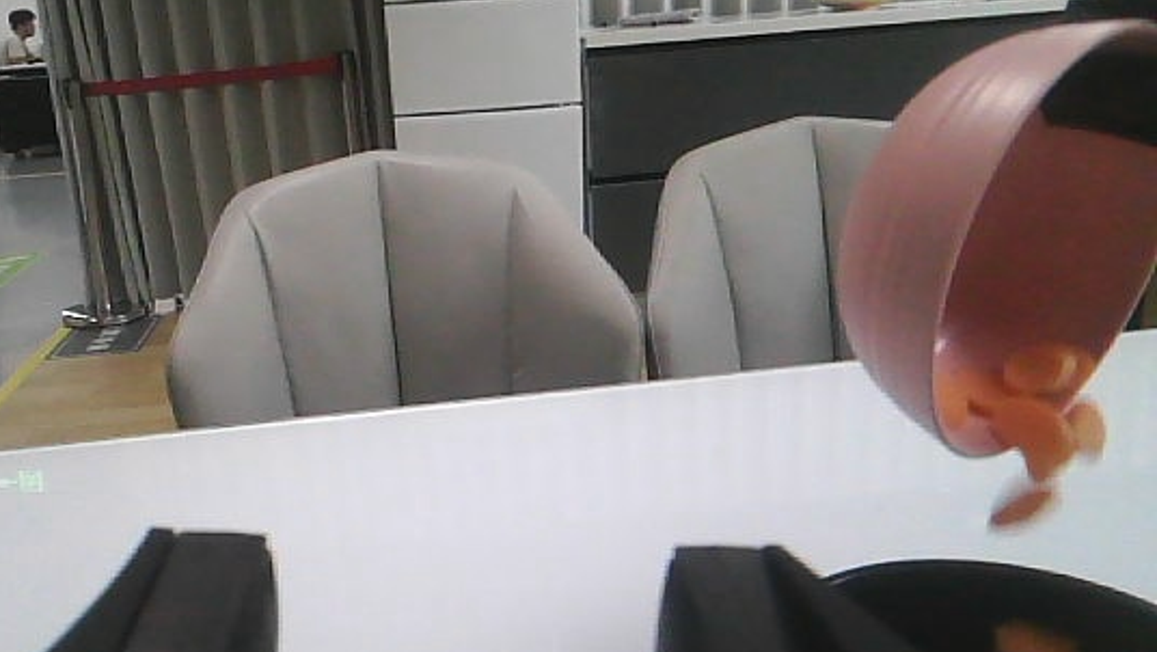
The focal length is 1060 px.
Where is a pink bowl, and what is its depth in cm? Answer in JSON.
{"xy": [1000, 223], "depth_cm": 36.9}
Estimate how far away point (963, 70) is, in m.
0.31
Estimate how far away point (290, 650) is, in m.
0.57
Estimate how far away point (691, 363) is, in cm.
111.7
